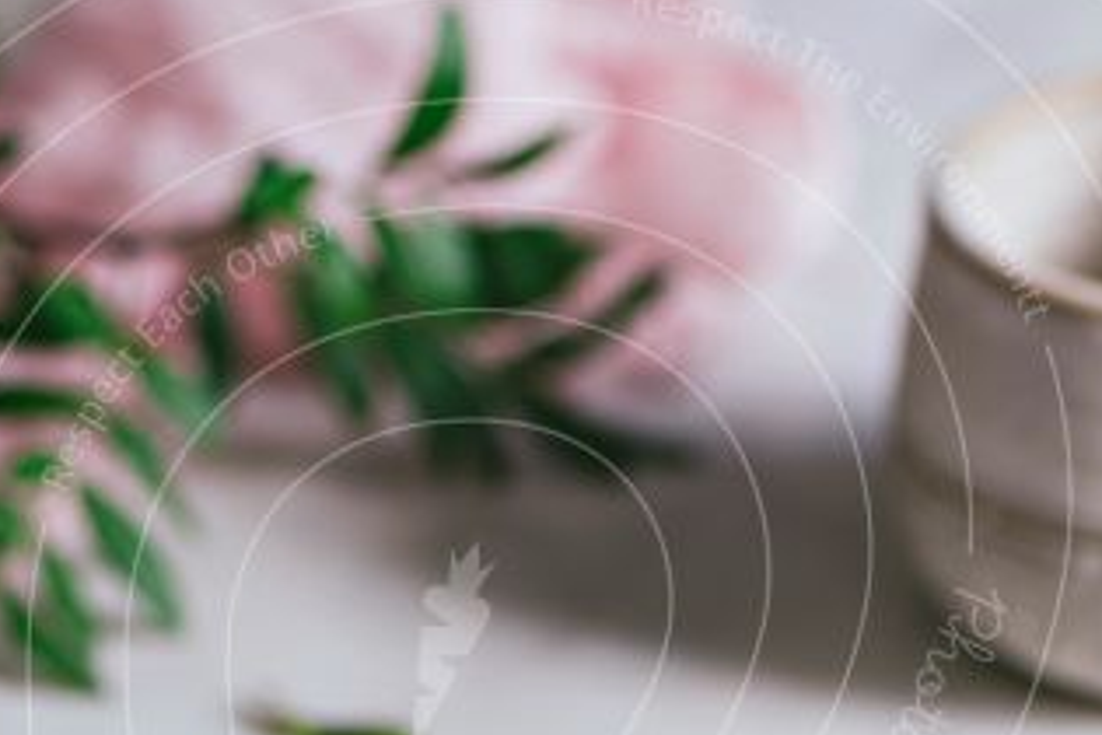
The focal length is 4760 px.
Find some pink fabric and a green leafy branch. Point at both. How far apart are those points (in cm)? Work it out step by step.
Pink fabric: pixel (362, 29), depth ~ 81.9 cm
Green leafy branch: pixel (99, 372), depth ~ 78.5 cm
Gap across the image ~ 7.5 cm
Depth gap = 81.9 - 78.5 = 3.4 cm
Straight-line distance = sqrt(gap across the image**2 + depth gap**2) = sqrt(7.5**2 + 3.4**2) = 8.2 cm
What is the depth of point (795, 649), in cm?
76.0
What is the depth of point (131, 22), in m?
0.824
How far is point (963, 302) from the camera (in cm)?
71.0
